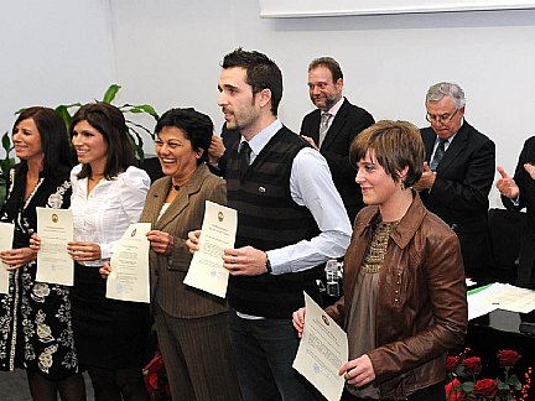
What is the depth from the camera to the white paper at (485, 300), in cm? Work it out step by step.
Edge pixels: (467, 297), (503, 285)
True span across the view ≈ 16.8 cm
Span in the image = sqrt((503 - 467)^2 + (297 - 285)^2) = 38 px
Focal length ≈ 900 px
Depth = focal length * true span / span in the image = 900 * 16.8 / 38 = 397.9 cm
